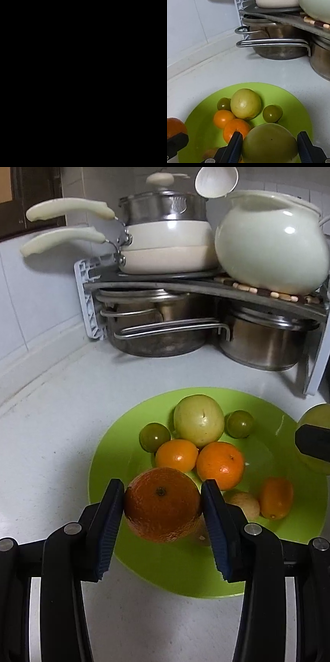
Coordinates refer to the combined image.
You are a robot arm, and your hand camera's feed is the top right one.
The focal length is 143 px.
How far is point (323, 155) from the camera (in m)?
0.08
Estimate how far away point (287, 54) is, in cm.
34.4
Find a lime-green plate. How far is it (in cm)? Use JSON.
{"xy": [297, 113], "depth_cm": 21.8}
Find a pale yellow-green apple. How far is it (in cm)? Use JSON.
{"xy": [245, 103], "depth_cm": 21.0}
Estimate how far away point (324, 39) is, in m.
0.23
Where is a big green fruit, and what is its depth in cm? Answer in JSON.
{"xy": [269, 151], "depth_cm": 9.5}
